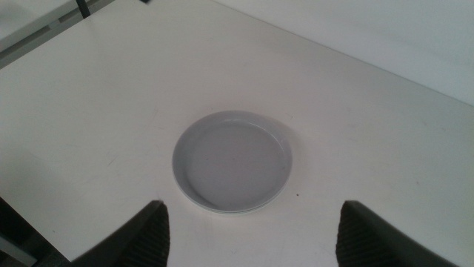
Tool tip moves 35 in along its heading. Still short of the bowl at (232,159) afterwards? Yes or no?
no

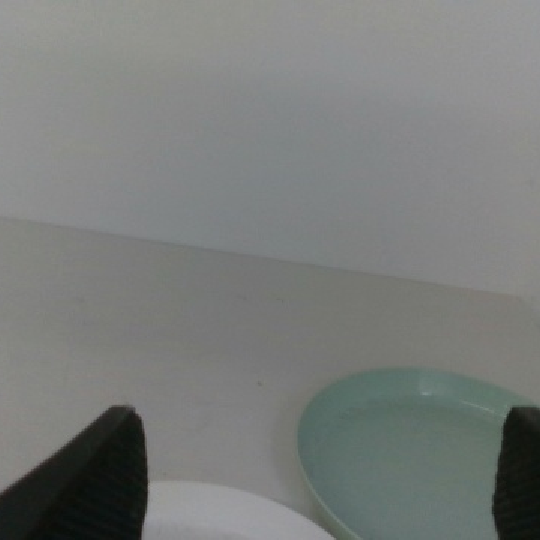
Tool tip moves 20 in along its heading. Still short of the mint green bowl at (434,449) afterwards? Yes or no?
no

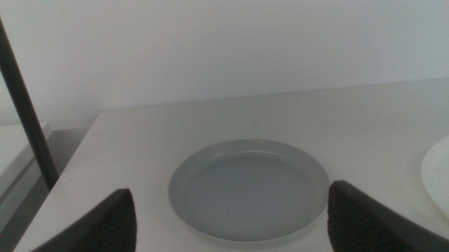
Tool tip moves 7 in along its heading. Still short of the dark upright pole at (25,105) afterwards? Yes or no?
yes

